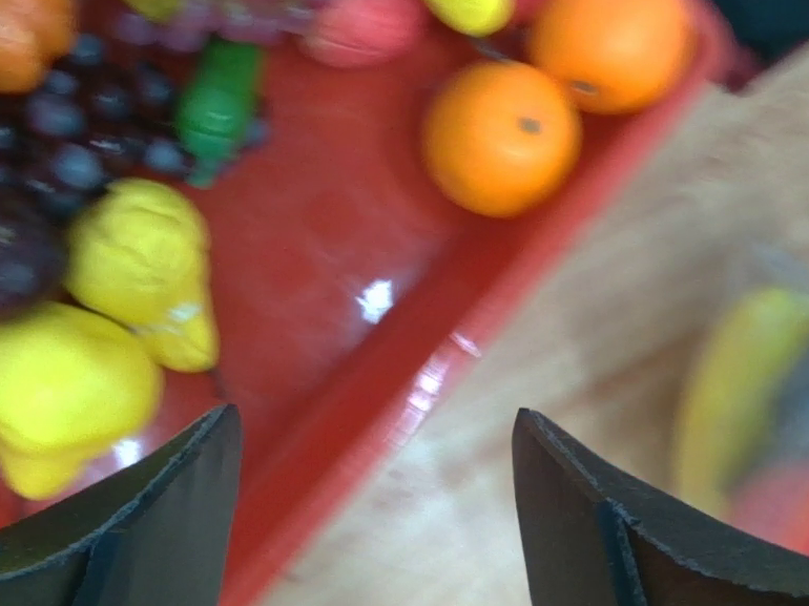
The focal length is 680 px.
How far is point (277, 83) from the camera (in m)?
0.353
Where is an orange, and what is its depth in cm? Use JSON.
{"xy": [504, 124], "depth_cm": 31.8}
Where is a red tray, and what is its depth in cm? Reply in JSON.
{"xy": [374, 281], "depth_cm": 36.9}
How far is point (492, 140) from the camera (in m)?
0.319
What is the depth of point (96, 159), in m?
0.274
